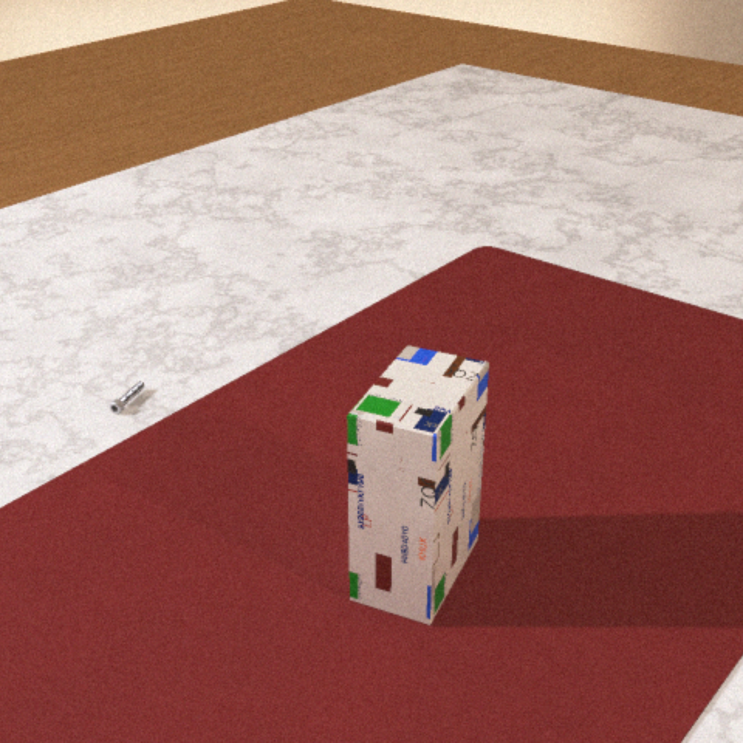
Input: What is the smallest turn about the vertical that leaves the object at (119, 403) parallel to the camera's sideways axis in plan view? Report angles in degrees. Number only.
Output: 69
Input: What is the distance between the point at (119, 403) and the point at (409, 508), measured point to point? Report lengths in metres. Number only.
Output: 0.230
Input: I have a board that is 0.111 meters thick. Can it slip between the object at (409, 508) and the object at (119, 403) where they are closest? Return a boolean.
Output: True
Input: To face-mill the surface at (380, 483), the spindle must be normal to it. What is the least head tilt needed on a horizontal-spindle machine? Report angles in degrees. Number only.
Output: 0
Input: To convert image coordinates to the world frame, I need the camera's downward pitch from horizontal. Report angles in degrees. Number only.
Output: 30
